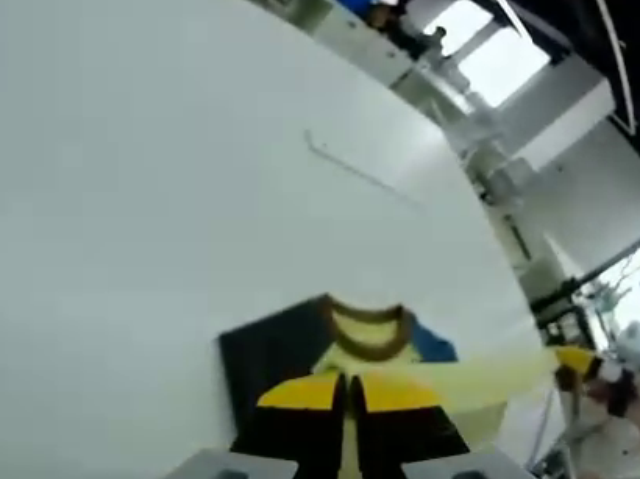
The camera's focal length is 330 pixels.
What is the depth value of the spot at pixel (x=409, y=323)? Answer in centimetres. About 40.7 centimetres
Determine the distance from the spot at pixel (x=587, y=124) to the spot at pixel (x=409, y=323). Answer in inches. About 191.1 inches
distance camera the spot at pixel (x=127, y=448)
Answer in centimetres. About 15.8 centimetres
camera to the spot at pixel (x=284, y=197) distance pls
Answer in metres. About 0.404 metres
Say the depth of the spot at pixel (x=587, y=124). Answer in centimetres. About 325.4 centimetres
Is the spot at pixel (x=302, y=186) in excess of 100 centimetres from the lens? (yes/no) No
